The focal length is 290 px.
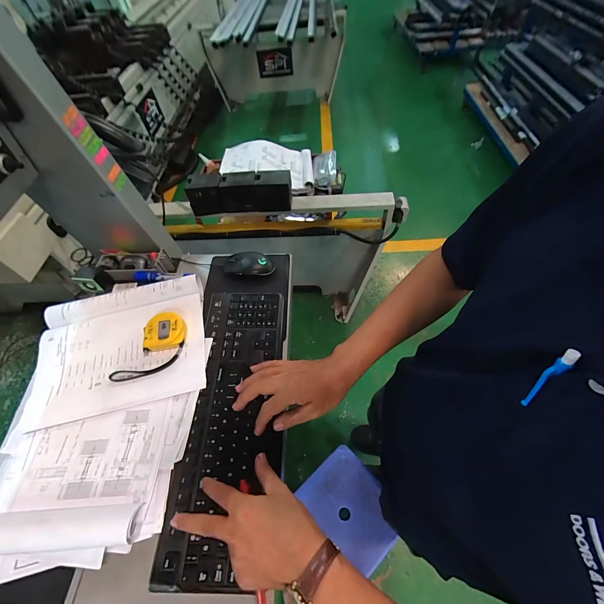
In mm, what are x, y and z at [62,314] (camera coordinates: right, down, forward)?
(-483, 26, 591)

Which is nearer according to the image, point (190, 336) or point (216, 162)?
point (190, 336)

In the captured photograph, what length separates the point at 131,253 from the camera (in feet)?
2.255

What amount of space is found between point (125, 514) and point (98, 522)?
3.2cm

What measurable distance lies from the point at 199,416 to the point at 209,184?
1034mm

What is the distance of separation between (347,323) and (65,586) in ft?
5.131

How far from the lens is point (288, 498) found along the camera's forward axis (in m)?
0.354

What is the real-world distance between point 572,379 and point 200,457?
0.447 metres

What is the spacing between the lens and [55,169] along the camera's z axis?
0.548 m

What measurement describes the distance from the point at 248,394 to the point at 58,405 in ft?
1.104

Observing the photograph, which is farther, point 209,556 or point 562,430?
point 209,556

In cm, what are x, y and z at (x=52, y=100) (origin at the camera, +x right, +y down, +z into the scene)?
(-40.4, -32.6, 47.4)

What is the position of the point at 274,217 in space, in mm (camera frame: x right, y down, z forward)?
(-153, -460, 1600)

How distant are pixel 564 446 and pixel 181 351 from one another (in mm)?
515

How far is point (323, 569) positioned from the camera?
301mm

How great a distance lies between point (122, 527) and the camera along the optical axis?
0.364 meters

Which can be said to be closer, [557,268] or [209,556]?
[557,268]

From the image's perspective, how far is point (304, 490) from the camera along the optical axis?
84.5cm

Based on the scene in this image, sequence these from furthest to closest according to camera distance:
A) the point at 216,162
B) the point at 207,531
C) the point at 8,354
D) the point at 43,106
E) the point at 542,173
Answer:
1. the point at 8,354
2. the point at 216,162
3. the point at 43,106
4. the point at 207,531
5. the point at 542,173

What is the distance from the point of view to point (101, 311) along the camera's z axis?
23.21 inches

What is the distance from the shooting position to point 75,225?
644mm

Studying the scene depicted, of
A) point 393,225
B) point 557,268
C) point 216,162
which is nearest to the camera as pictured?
point 557,268

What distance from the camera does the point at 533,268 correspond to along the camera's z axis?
0.237 m
